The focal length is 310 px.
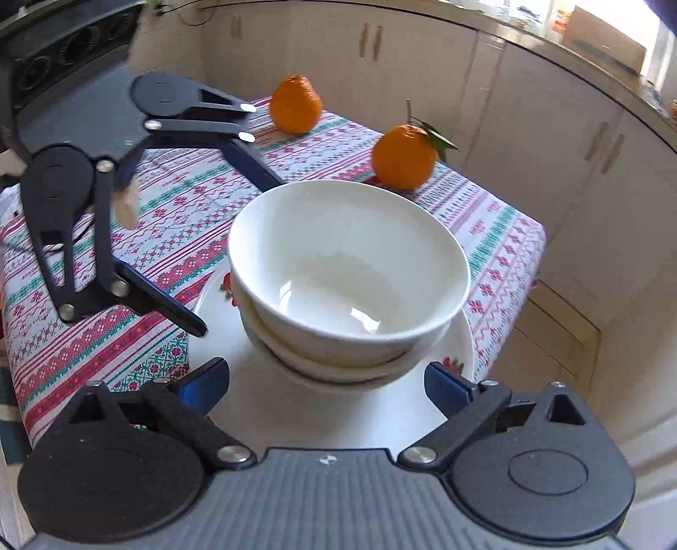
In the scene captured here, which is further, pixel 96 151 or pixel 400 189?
pixel 400 189

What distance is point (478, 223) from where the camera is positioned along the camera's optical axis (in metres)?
0.35

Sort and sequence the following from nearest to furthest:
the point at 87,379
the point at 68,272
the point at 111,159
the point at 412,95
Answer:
the point at 68,272
the point at 111,159
the point at 87,379
the point at 412,95

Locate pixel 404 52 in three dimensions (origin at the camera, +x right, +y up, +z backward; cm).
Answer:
(25.5, 79.2, -80.6)

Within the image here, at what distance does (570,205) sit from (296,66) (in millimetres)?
1202

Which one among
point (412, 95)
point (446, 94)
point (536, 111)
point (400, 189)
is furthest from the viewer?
point (412, 95)

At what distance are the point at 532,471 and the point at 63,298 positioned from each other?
0.17m

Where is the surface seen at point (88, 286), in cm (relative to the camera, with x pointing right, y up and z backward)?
(-10.7, 0.2, -11.2)

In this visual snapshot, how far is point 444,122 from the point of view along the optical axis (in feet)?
2.91

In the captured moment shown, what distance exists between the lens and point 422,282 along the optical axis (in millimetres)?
134

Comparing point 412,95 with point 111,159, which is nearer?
point 111,159

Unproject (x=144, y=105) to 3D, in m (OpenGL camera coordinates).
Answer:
(-0.107, 0.108, -0.137)

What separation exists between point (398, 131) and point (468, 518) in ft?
1.20

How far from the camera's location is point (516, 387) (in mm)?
795

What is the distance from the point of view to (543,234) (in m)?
0.36

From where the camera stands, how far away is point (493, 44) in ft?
1.97

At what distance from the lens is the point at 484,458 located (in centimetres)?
5.2

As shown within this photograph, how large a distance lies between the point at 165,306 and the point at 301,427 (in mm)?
100

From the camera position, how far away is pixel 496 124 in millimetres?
764

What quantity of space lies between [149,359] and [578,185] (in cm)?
105.6

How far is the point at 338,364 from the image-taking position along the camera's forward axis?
11.0 centimetres

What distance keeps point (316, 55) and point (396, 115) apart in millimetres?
444

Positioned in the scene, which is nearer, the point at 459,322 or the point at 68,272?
the point at 68,272
